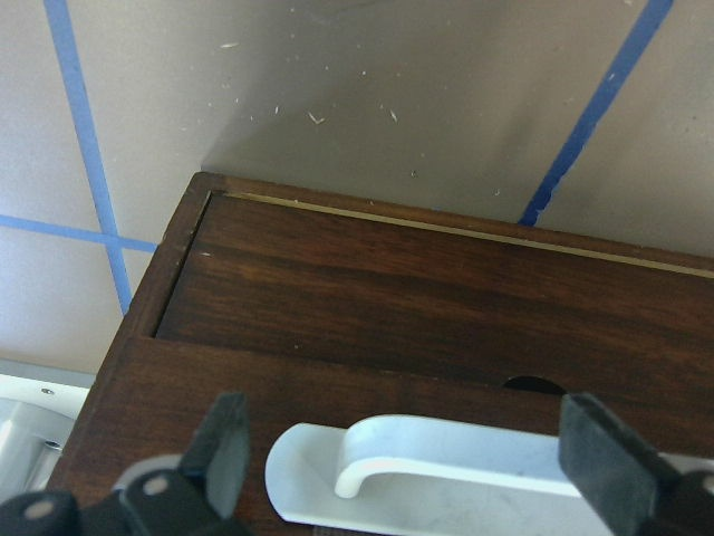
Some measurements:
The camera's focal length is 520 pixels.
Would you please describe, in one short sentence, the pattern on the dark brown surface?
It has a wood grain pattern with darker and lighter brown streaks.

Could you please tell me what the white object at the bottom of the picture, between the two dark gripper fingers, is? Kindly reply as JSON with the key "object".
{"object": "handle on a flat base plate"}

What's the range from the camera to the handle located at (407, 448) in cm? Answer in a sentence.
The depth is 14.5 centimeters.

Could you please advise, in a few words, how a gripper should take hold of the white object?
Grasp the raised bar from both sides.

